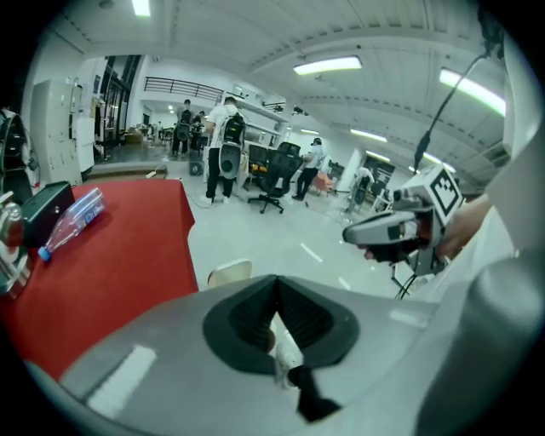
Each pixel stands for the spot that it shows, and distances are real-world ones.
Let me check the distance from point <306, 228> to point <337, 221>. 1.14 m
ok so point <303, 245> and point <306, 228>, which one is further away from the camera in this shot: Point <306, 228>
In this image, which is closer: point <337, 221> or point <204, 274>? Point <204, 274>
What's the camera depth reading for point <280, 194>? 2.05 m
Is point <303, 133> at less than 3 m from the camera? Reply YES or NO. NO
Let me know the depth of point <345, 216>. 3.15 m
